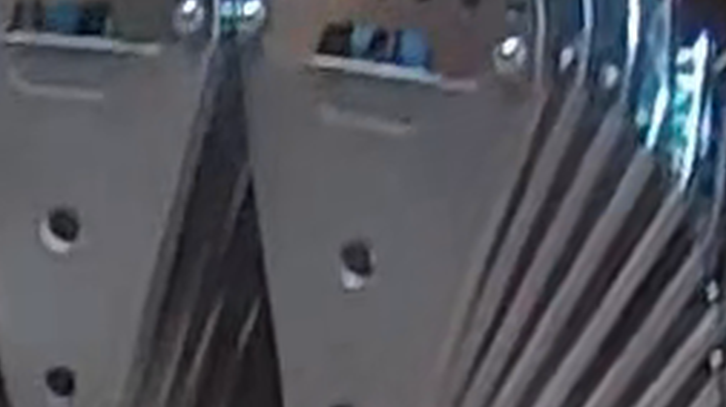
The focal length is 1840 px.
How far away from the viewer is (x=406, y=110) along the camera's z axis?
0.380 metres

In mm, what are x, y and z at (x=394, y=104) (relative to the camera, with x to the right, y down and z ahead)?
(6, -20, 381)

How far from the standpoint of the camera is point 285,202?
396mm

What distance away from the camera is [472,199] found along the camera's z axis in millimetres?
378

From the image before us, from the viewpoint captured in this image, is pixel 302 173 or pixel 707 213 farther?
pixel 707 213

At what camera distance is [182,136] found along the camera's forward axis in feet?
1.289

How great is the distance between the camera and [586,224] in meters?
0.429

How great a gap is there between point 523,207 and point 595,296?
57mm

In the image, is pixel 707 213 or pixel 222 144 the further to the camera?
pixel 707 213

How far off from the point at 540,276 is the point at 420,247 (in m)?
0.045

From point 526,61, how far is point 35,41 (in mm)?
108

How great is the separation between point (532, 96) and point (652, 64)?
2.80 inches

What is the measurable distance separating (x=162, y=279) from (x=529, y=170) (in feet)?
0.282

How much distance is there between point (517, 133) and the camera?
372 mm

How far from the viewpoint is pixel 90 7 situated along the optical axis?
1.295 feet

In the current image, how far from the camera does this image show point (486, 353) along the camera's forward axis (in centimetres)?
41.2

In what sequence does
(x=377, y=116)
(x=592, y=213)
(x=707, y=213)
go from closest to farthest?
(x=377, y=116), (x=592, y=213), (x=707, y=213)

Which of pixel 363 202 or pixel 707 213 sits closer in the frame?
pixel 363 202

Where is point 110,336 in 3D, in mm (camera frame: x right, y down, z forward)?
(-57, 30, 409)

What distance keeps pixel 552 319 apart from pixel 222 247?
79 mm

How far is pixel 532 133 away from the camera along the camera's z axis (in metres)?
0.376

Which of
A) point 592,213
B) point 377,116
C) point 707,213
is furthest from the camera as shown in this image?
point 707,213

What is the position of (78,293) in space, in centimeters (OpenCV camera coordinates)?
(-6.3, 2.0, 40.6)
